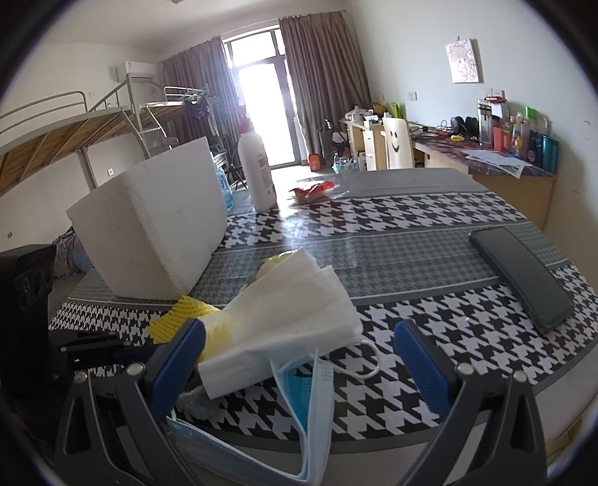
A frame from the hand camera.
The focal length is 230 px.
Q1. I'd like the distance from the camera to the tissue at pixel (292, 317). [m] Digits only.
A1. 0.16

Q2. distance camera pixel (444, 205)
[m] Digits only.
A2. 0.32

Q3. please estimate depth for pixel (233, 156)
[m] Digits only.
A3. 3.47

Q4. Distance of pixel (148, 94) from the lens? [m] Digits only.
A4. 2.45

Q5. Depth of pixel (249, 341) from the viewer? [m] Digits only.
A5. 0.14

Q6. Is pixel (315, 182) or pixel (330, 73) the nearer one?
A6. pixel (315, 182)

Q7. What's the distance to pixel (256, 89) from the camera position? [m] Digits only.
A7. 3.06

Q8. The tissue at pixel (292, 317) is how far from pixel (330, 73)? [m] Digits only.
A8. 3.92

